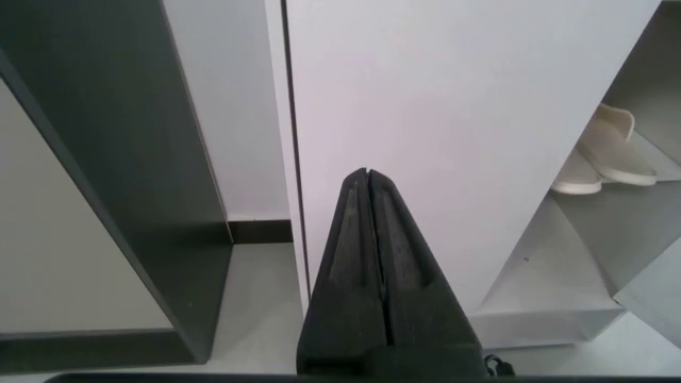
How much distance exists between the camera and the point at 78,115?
0.283 m

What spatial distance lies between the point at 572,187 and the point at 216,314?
0.563m

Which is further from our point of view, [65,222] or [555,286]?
[555,286]

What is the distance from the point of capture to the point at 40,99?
0.248m

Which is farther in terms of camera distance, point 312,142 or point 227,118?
point 227,118

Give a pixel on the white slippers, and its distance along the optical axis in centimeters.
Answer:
[601,160], 39.8 centimeters

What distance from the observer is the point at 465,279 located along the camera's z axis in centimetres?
41.9

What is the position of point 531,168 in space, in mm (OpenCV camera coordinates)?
(165, -23, 298)

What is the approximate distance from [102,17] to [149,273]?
0.255m

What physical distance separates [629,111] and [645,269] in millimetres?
214

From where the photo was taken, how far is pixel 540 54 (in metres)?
0.226

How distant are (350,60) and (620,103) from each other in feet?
1.592

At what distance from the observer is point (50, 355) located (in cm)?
52.1

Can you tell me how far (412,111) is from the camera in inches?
9.78

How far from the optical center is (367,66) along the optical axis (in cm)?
22.2

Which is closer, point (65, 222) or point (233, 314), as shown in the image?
point (65, 222)

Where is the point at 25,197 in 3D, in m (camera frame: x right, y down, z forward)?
(-0.254, 0.001, 0.288)

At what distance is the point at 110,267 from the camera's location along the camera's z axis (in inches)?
14.25
